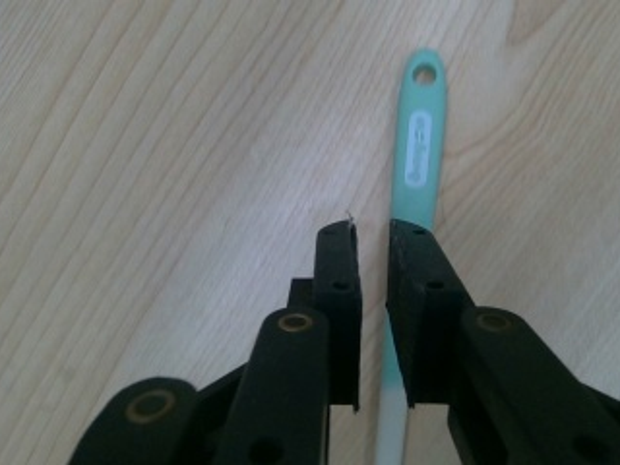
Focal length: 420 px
Q: Need the farther of point (30, 283) and point (434, 208) from the camera. Format: JSON
A: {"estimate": "point (30, 283)"}
Q: From the camera's viewpoint, is point (90, 235) closer in than point (617, 181)? Format: JSON
A: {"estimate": false}
Q: dist point (338, 148) to point (512, 30)? (Unit: cm) Round it. Format: JSON
A: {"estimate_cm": 7}
Q: Depth to point (512, 30), please. (Unit: cm) Round it. Format: JSON
A: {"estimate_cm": 13}
